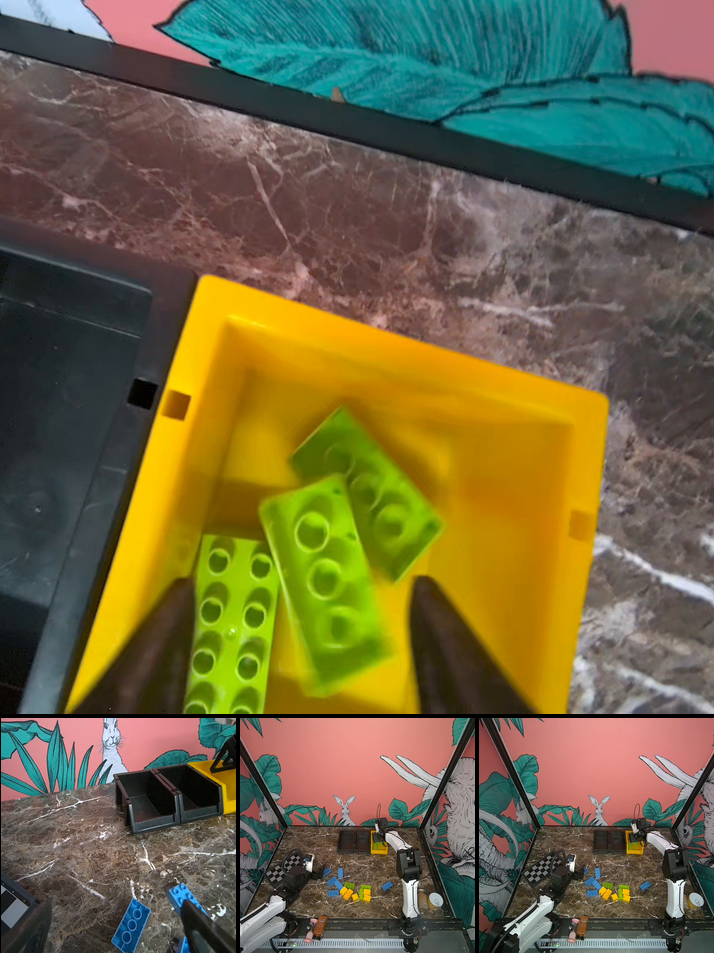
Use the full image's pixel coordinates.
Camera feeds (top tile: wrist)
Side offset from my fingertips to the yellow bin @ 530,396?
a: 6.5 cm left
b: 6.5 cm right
b
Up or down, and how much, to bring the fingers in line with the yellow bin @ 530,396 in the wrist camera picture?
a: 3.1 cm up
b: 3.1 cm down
a
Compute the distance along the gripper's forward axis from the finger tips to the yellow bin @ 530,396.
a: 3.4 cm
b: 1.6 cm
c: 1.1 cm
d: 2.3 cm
a
